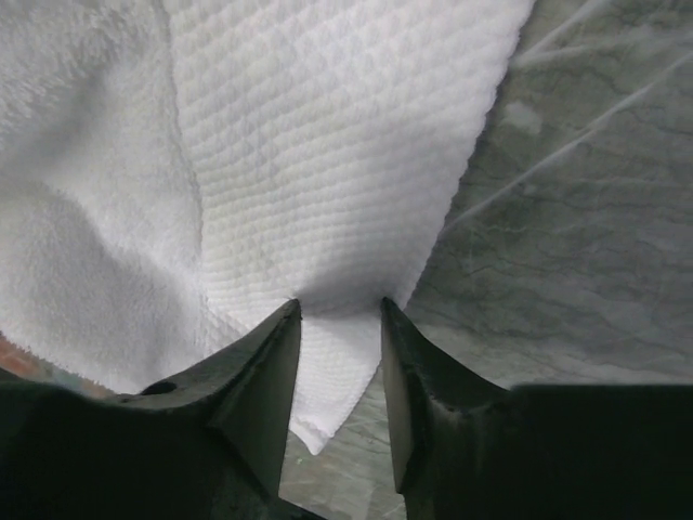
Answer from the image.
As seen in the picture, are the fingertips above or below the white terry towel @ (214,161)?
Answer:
Below
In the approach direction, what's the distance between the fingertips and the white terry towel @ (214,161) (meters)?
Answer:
About 0.017 m
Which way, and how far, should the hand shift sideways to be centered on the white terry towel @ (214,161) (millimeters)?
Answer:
Left 35 mm
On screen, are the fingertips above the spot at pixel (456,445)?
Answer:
Yes
